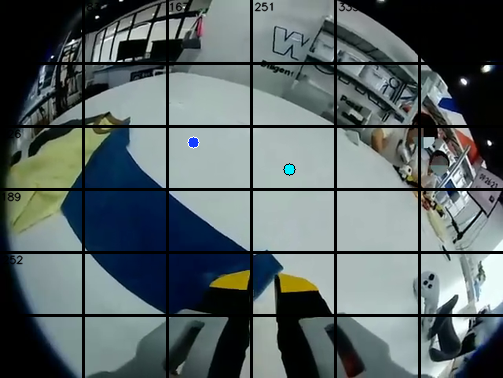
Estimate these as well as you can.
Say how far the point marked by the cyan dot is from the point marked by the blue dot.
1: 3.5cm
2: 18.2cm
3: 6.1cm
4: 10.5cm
2
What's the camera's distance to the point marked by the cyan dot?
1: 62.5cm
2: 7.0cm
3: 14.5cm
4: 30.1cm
4
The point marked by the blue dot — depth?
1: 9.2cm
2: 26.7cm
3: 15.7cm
2
